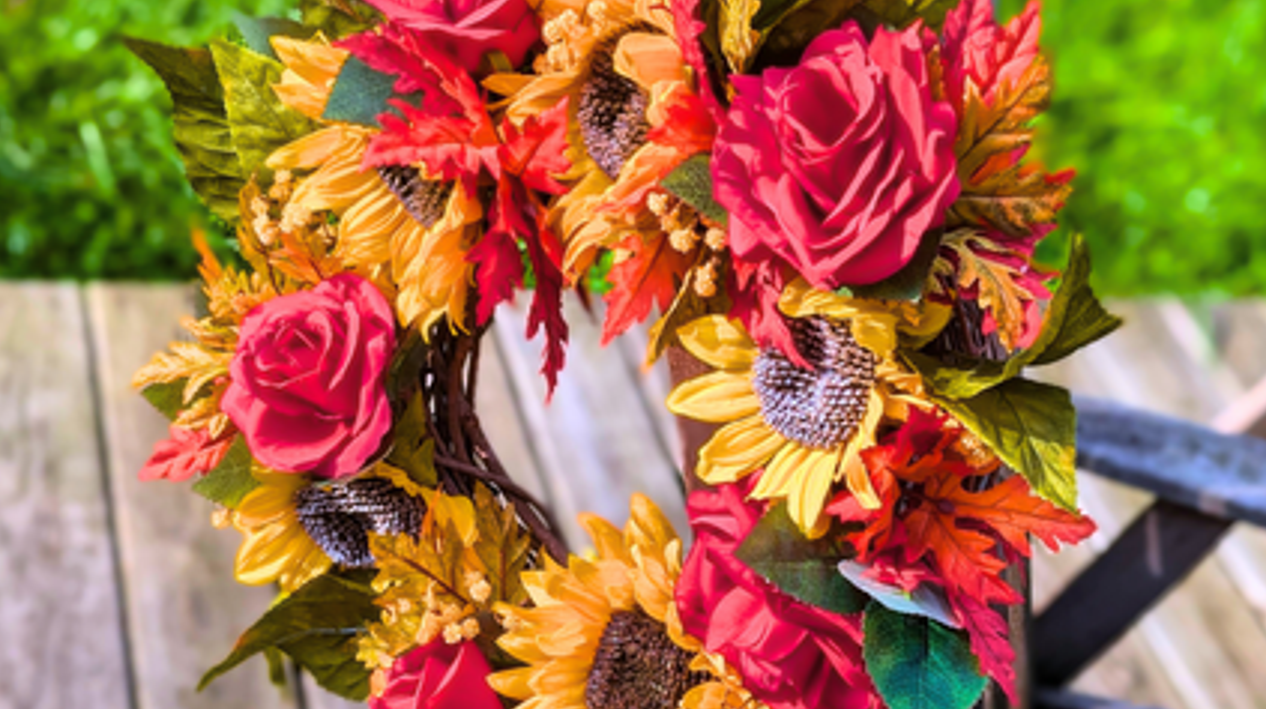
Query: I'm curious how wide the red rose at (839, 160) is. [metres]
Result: Looks like 0.12 meters.
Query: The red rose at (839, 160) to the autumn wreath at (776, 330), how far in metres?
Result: Approximately 0.09 meters.
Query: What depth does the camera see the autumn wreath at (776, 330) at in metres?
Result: The autumn wreath at (776, 330) sits about 1.25 meters away.
